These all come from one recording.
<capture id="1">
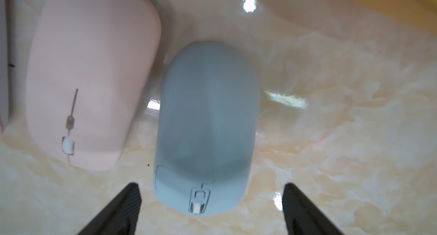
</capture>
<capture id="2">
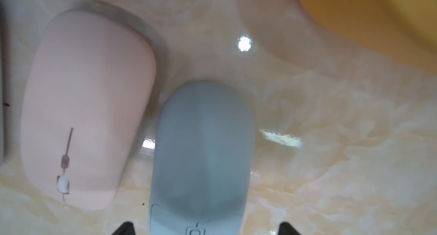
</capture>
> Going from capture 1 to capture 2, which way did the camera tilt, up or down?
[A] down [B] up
[B] up
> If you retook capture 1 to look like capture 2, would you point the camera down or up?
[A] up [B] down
[A] up
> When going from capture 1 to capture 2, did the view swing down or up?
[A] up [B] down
[A] up
